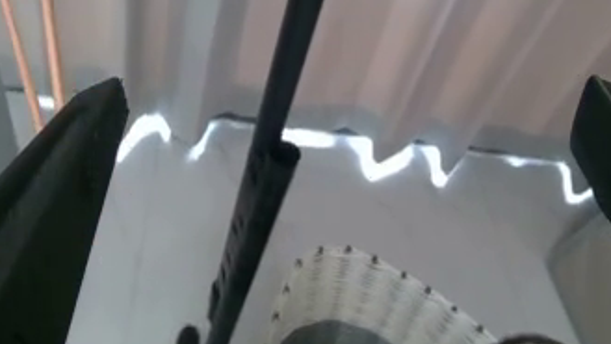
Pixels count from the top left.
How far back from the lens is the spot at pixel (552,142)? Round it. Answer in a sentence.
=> It's 1.6 m away.
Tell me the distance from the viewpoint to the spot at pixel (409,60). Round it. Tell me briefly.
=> Close to 1.3 m.
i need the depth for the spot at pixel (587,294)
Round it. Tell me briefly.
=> About 1.3 m.
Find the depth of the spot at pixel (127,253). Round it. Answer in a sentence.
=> The spot at pixel (127,253) sits about 1.2 m away.
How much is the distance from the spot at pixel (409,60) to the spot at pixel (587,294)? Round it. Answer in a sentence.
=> I get 0.6 m.
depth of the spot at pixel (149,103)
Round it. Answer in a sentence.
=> The camera is 1.3 m from the spot at pixel (149,103).
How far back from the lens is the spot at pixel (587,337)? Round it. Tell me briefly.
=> About 1.3 m.
